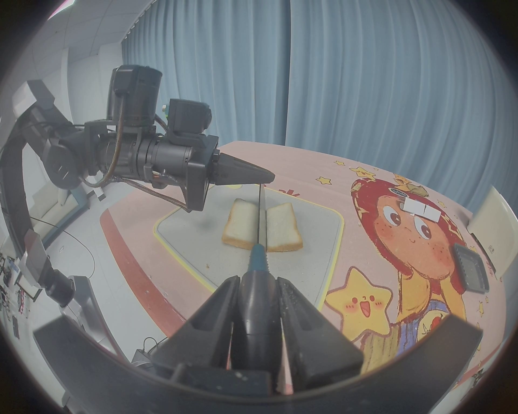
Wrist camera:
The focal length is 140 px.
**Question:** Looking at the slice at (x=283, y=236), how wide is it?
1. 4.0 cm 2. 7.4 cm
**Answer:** 1

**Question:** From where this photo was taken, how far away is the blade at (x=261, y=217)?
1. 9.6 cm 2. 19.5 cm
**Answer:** 2

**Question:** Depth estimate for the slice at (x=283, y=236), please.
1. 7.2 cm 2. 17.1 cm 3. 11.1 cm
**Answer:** 2

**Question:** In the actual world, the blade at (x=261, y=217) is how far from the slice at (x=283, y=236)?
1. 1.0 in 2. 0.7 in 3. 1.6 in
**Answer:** 3

